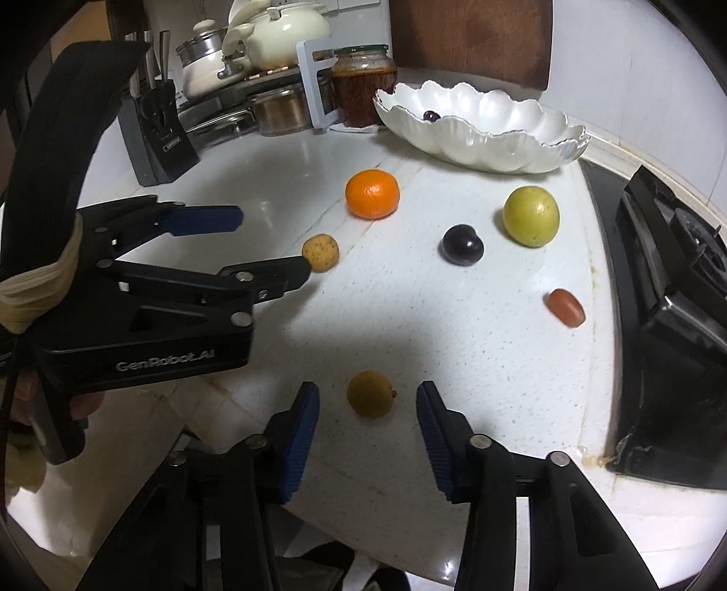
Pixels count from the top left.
how far the spot at (x=550, y=146) from the spot at (x=194, y=222)
Answer in centimetres.

29.8 cm

I'm trying to tell which is farther from the camera, the spot at (x=224, y=212) or the spot at (x=550, y=146).

The spot at (x=550, y=146)

Depth of the spot at (x=412, y=406) from the viewer in centimetres?

13.6 cm

Which one is closer to the lens, the spot at (x=497, y=340) or the spot at (x=428, y=175), in this image?

The spot at (x=497, y=340)

If I'm looking through this camera, how far away is the spot at (x=426, y=205) in centimetres?

23.3 cm

Please determine how far apart the spot at (x=428, y=175) and the spot at (x=224, y=212) are. Answer in centimetres.

20.8 cm

How far would I have to move to get from the spot at (x=497, y=340) to the spot at (x=412, y=406) in a straight line in centimetres?

6.3 cm

